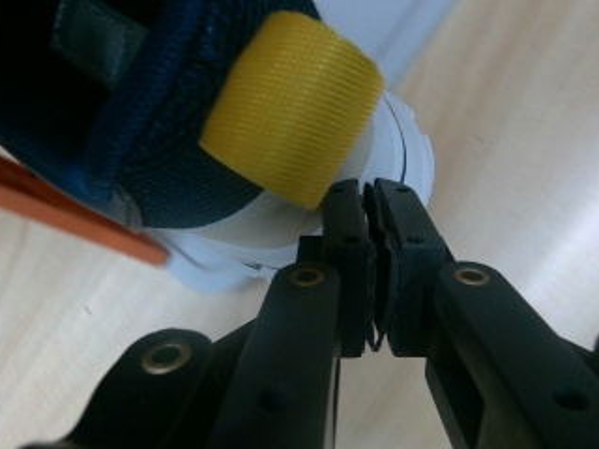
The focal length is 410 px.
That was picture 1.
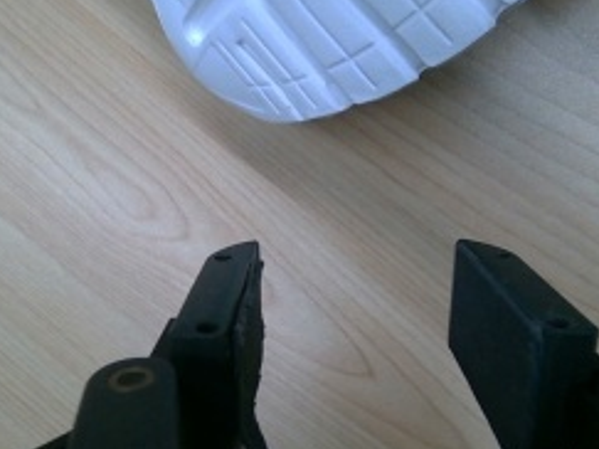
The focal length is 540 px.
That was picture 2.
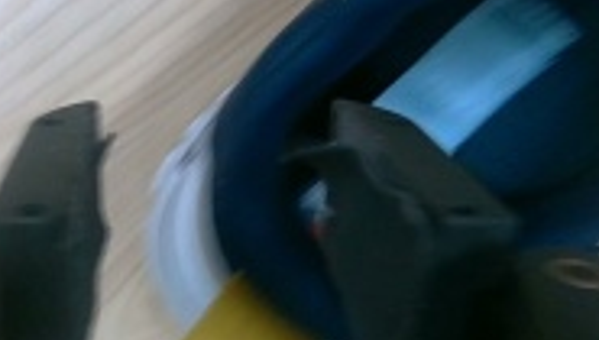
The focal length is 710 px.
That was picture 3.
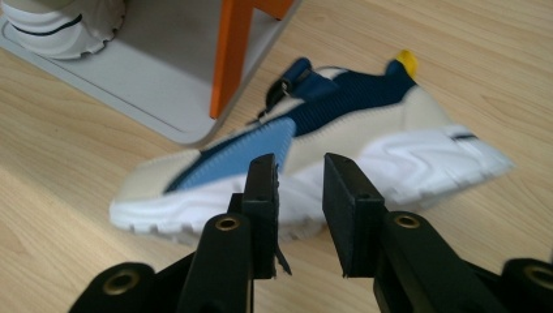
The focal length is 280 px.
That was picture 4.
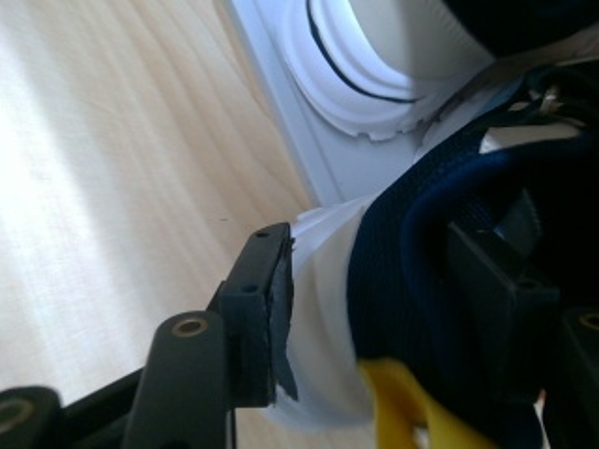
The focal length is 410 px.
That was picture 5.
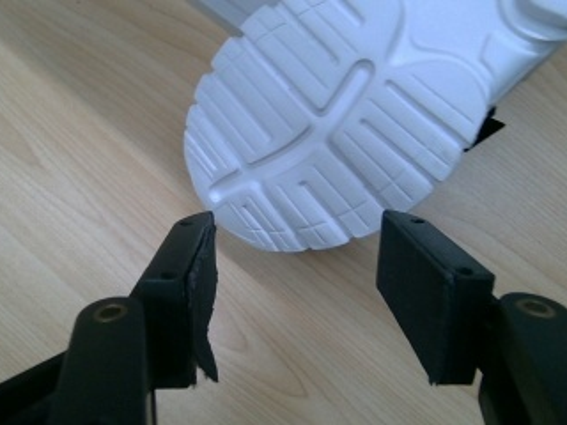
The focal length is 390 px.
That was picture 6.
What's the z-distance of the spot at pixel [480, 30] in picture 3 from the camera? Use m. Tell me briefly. 0.171 metres or so.
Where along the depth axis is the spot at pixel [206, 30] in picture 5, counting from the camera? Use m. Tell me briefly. Estimated at 0.184 metres.
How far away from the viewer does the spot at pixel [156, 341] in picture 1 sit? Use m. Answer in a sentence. The spot at pixel [156, 341] in picture 1 sits about 0.066 metres away.
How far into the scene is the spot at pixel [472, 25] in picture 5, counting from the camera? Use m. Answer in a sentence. That's 0.126 metres.
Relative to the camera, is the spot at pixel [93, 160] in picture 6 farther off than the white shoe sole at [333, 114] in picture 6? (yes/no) Yes.
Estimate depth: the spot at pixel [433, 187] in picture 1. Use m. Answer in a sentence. The depth is 0.156 metres.
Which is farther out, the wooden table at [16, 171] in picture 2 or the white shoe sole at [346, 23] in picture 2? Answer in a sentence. The wooden table is more distant.
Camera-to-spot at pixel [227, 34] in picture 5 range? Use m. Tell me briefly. Depth: 0.185 metres.
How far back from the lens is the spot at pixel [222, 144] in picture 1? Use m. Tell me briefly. Looks like 0.093 metres.
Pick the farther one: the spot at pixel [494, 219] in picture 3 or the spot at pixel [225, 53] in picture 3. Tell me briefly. Looks like the spot at pixel [225, 53] in picture 3.
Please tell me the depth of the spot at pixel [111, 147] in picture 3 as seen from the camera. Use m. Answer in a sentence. Its depth is about 0.217 metres.
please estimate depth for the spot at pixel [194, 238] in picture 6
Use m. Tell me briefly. About 0.091 metres from the camera.
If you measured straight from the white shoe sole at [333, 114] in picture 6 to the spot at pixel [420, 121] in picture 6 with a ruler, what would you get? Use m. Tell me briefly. 0.031 metres or so.
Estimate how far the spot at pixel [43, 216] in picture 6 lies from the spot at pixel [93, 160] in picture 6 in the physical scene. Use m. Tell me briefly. About 0.042 metres, straight-line.
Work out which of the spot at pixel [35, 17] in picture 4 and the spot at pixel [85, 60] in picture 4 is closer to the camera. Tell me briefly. Going with the spot at pixel [35, 17] in picture 4.
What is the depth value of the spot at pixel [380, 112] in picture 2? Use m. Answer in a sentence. It's 0.171 metres away.
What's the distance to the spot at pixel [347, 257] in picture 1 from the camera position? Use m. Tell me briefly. Approximately 0.083 metres.
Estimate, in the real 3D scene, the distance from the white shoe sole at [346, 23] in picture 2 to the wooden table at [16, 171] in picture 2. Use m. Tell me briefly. Straight line: 0.134 metres.
